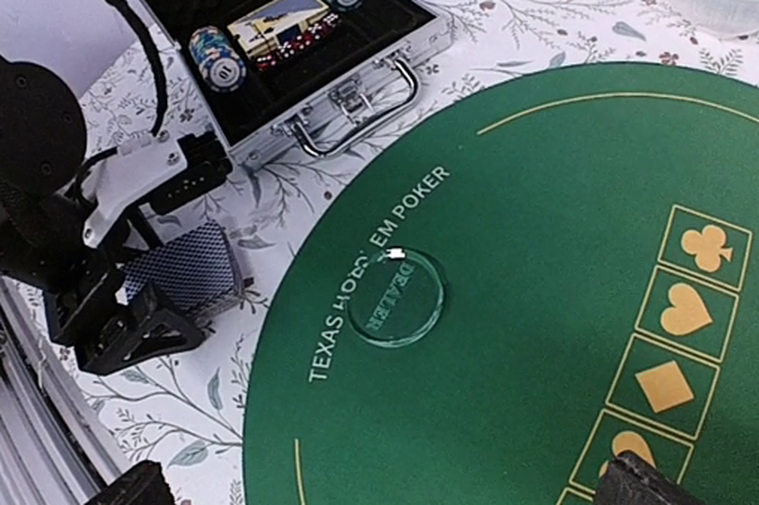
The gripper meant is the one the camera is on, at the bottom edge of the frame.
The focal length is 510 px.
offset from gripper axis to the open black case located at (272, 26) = 10.1 centimeters to the left, 7.2 centimeters up
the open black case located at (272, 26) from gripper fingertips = 44.9 centimeters
